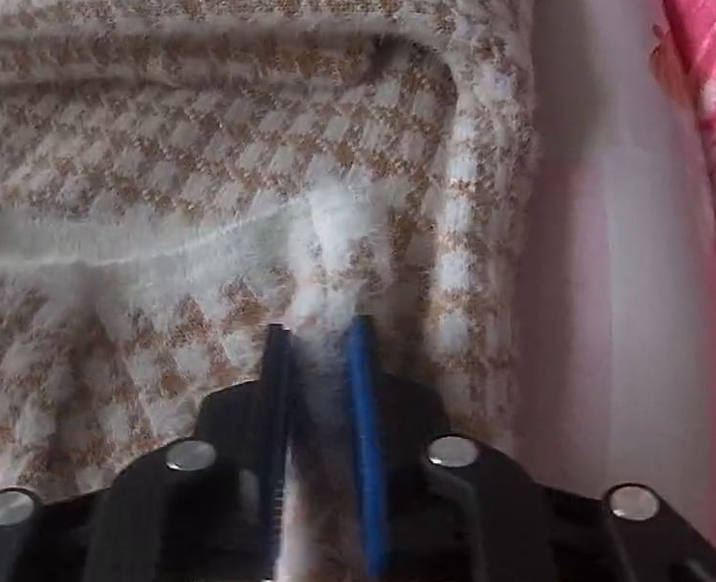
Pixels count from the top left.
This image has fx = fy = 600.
[INFO] the point at (294, 152) depth value: 15.4 centimeters
[INFO] dist the point at (23, 367) to the point at (513, 368): 11.5 centimeters
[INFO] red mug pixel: red mug not found
